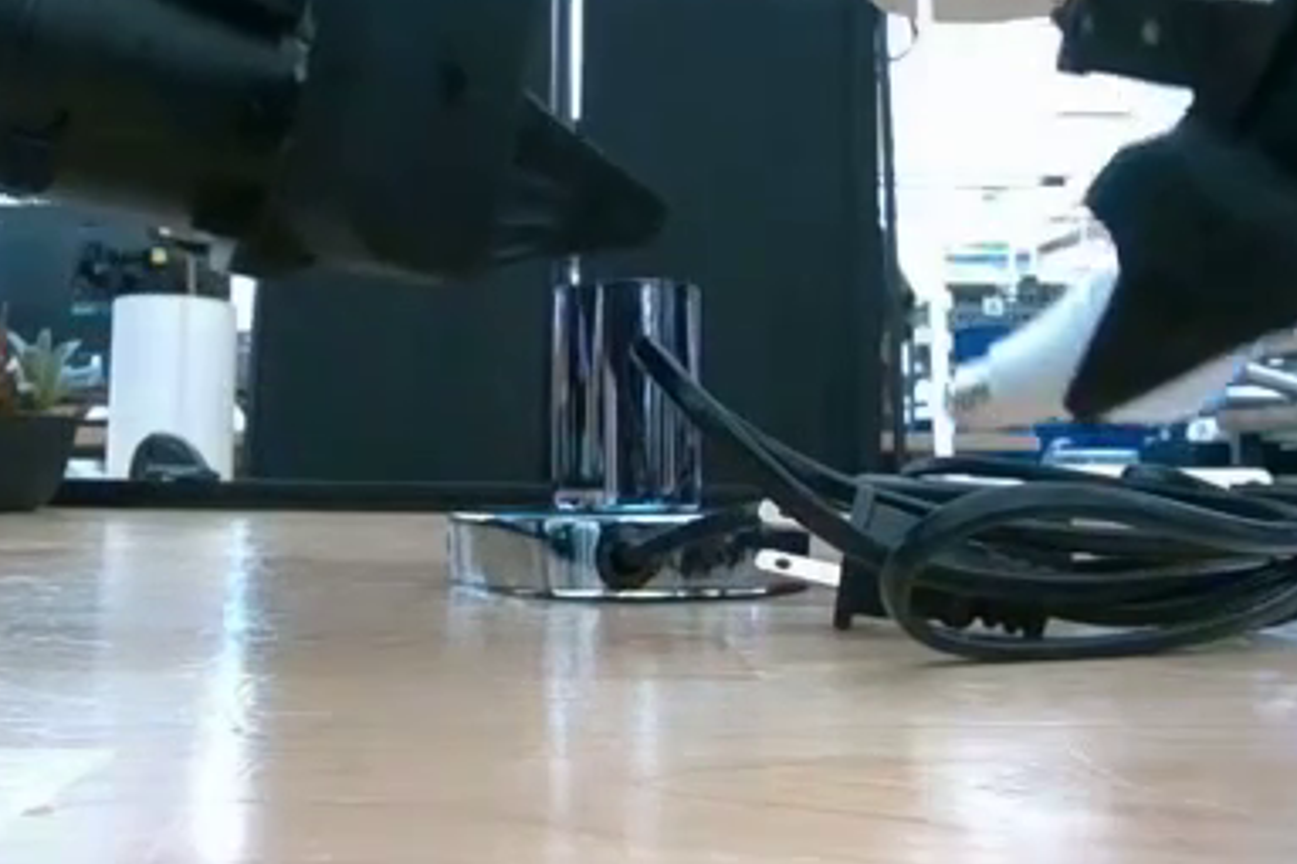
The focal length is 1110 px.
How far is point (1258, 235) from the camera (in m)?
0.266
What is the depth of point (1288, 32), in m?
0.315
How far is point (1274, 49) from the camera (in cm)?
31.1
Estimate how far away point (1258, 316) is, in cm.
27.0
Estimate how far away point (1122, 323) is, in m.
0.339
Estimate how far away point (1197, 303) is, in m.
0.324
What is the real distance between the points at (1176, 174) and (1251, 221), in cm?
2.0
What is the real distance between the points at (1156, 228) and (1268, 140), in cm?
6.9
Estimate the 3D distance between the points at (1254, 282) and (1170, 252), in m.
0.020
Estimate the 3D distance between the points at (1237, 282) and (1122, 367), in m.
0.078
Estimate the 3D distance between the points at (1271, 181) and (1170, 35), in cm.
6.3
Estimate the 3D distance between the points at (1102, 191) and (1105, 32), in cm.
6.6
